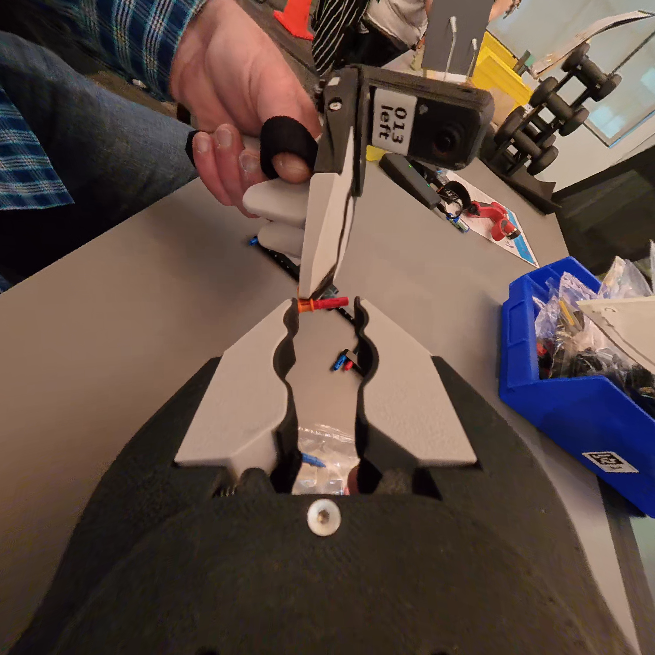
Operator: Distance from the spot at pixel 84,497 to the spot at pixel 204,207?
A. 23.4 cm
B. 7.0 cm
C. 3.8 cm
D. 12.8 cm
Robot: A. 23.4 cm
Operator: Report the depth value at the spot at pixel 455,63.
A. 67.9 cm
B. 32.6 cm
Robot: A. 67.9 cm
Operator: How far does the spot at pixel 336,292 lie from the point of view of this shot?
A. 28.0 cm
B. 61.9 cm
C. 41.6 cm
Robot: A. 28.0 cm
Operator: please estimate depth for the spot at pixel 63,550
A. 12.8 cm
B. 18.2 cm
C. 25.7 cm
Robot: A. 12.8 cm
